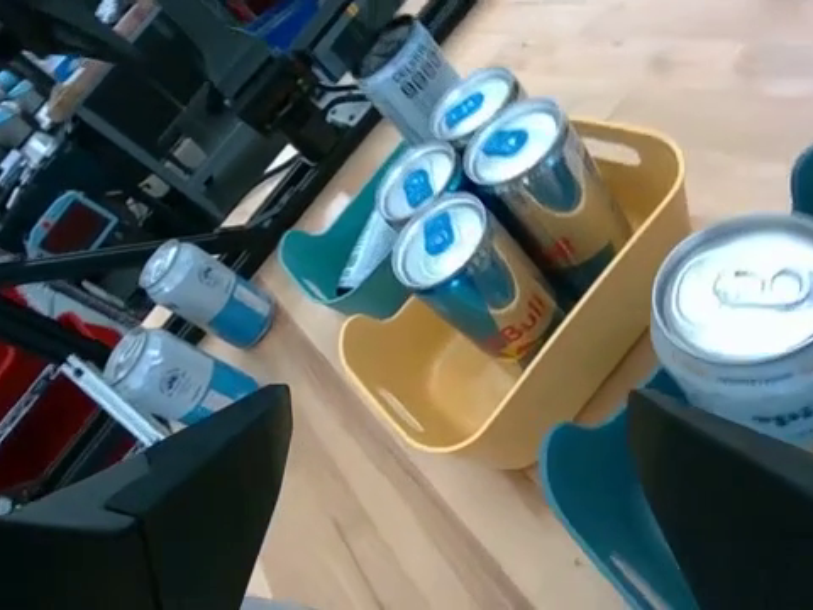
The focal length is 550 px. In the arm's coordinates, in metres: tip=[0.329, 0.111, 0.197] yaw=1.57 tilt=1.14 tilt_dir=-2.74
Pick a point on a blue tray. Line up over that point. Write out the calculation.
Blue tray: pixel (585, 460)
Going straight down, the gripper lands at: (737, 566)
Offset right in the picture ~ -0.036 m
Offset up in the picture ~ 0.040 m
Picture right, in the arm's axes = (cos(yaw), sin(yaw)) = (cos(1.57), sin(1.57)) = (0.001, 1.000)
Picture up, in the arm's axes = (-sin(yaw), cos(yaw)) = (-1.000, 0.001)
Move = offset right * picture right + offset up * picture up = -0.036 * (0.001, 1.000) + 0.040 * (-1.000, 0.001) = (-0.040, -0.036) m
Target = tip + move = (0.329, 0.111) + (-0.040, -0.036) = (0.289, 0.075) m
Length of the move = sqrt((-0.040)**2 + (-0.036)**2) = 0.054 m
Lined up already (within 0.02 m)? 0.054 >= 0.02, so no
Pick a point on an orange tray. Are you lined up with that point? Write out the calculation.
Orange tray: pixel (464, 407)
Going straight down, the gripper lands at: (737, 566)
Offset right in the picture ~ -0.130 m
Offset up in the picture ~ 0.113 m
Picture right, in the arm's axes = (cos(yaw), sin(yaw)) = (cos(1.57), sin(1.57)) = (0.001, 1.000)
Picture up, in the arm's axes = (-sin(yaw), cos(yaw)) = (-1.000, 0.001)
Move = offset right * picture right + offset up * picture up = -0.130 * (0.001, 1.000) + 0.113 * (-1.000, 0.001) = (-0.113, -0.130) m
Target = tip + move = (0.329, 0.111) + (-0.113, -0.130) = (0.216, -0.019) m
Length of the move = sqrt((-0.113)**2 + (-0.130)**2) = 0.172 m
Lined up (within 0.02 m)? 0.172 >= 0.02, so no
